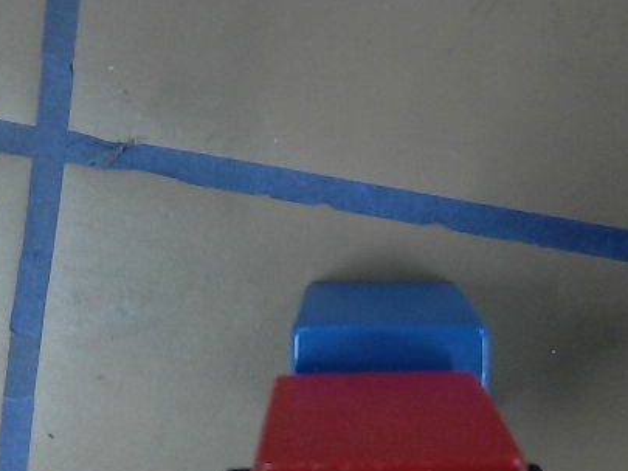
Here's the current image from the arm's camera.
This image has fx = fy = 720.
The distance separating the surface at (357, 434) and the surface at (411, 160) is roughly 10.3 centimetres.
The distance separating the surface at (96, 118) and the surface at (394, 347) is roughly 11.6 centimetres.
The distance separating the surface at (69, 195) and the surface at (617, 20) is roughly 17.3 centimetres.
Relative to the camera, the surface at (617, 20) sits at a depth of 21.0 centimetres.
The picture puts the surface at (96, 118) at a depth of 22.2 centimetres.
The surface at (10, 206) is at a depth of 22.7 centimetres.
As far as I can tell, the surface at (357, 434) is 14.0 centimetres from the camera.
Of the surface at (411, 160) and the surface at (394, 347), the camera is farther from the surface at (411, 160).
